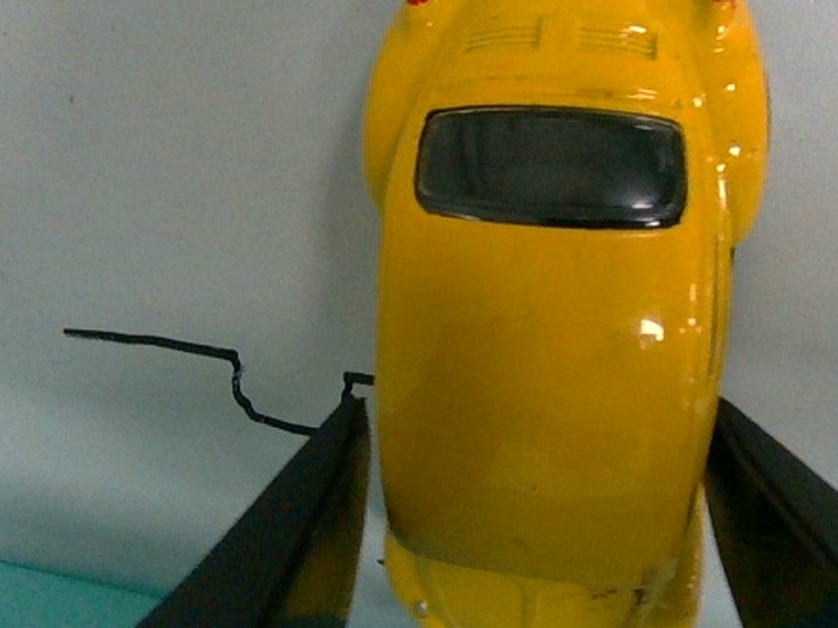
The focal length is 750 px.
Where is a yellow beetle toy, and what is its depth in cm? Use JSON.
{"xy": [557, 310], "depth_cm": 7.4}
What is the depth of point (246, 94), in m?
0.111
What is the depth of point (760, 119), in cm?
8.0
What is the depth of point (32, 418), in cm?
15.3
